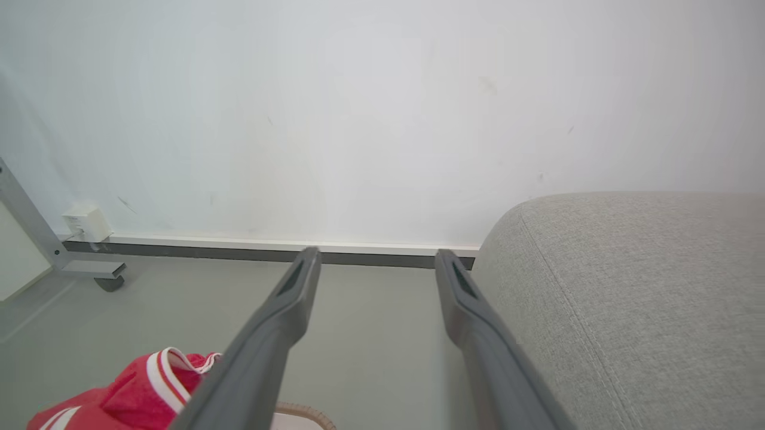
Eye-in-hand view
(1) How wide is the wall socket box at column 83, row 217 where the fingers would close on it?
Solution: Roughly 9.8 cm.
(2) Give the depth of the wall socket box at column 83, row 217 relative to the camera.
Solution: Maybe 75.7 cm.
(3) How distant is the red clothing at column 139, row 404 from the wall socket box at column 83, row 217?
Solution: Looks like 85.2 cm.
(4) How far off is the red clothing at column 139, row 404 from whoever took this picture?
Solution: The camera is 20.8 cm from the red clothing at column 139, row 404.
